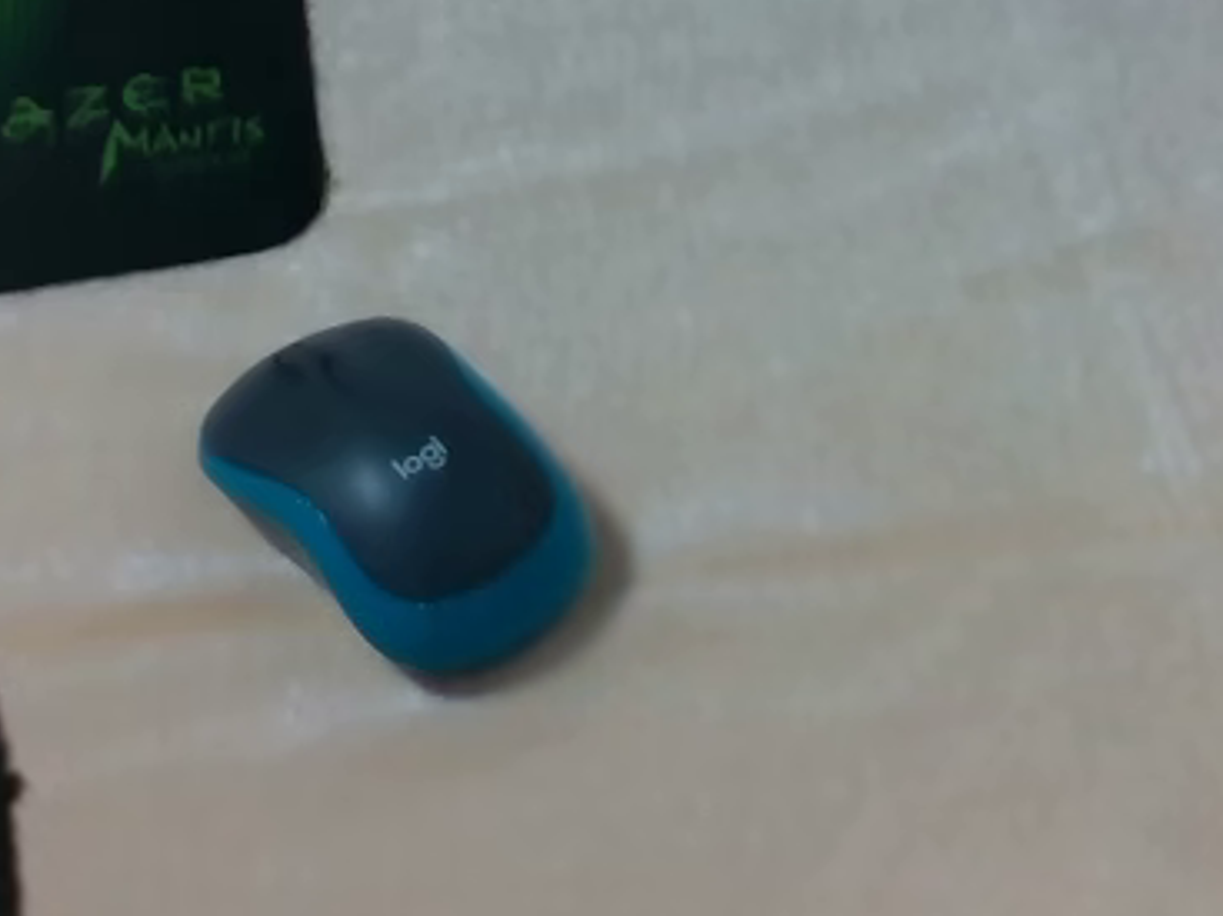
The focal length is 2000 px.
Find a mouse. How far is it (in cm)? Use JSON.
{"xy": [394, 487], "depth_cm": 39.5}
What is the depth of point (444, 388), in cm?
41.6
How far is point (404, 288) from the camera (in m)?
0.48
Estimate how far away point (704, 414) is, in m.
0.45
